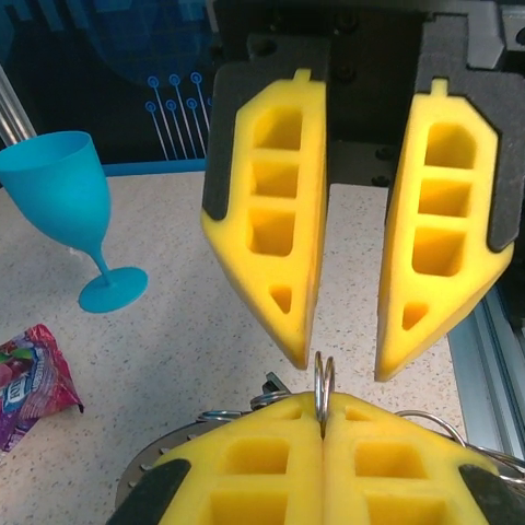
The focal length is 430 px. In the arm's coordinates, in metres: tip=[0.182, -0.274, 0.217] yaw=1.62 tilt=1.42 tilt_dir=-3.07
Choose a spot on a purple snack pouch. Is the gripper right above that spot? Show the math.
Purple snack pouch: pixel (20, 383)
Where the gripper would land: (324, 418)
Offset right in the image ≈ -0.249 m
Offset up in the image ≈ 0.144 m
Image right, in the arm's axes = (cos(yaw), sin(yaw)) = (cos(1.62), sin(1.62)) = (-0.049, 0.999)
Image up, in the arm's axes = (-sin(yaw), cos(yaw)) = (-0.999, -0.049)
Move = offset right × image right + offset up × image up = -0.249 × (-0.049, 0.999) + 0.144 × (-0.999, -0.049) = (-0.132, -0.256) m
Target = tip + move = (0.182, -0.274) + (-0.132, -0.256) = (0.050, -0.530) m
Length of the move = √((-0.132)² + (-0.256)²) = 0.288 m
Lined up (within 0.02 m)? 0.288 ≥ 0.02, so no
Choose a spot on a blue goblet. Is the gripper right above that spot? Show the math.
Blue goblet: pixel (51, 175)
Where the gripper would land: (324, 418)
Offset right in the image ≈ -0.230 m
Offset up in the image ≈ 0.263 m
Image right, in the arm's axes = (cos(yaw), sin(yaw)) = (cos(1.62), sin(1.62)) = (-0.049, 0.999)
Image up, in the arm's axes = (-sin(yaw), cos(yaw)) = (-0.999, -0.049)
Move = offset right × image right + offset up × image up = -0.230 × (-0.049, 0.999) + 0.263 × (-0.999, -0.049) = (-0.251, -0.243) m
Target = tip + move = (0.182, -0.274) + (-0.251, -0.243) = (-0.069, -0.517) m
Length of the move = √((-0.251)² + (-0.243)²) = 0.349 m
Lined up (within 0.02 m)? 0.349 ≥ 0.02, so no
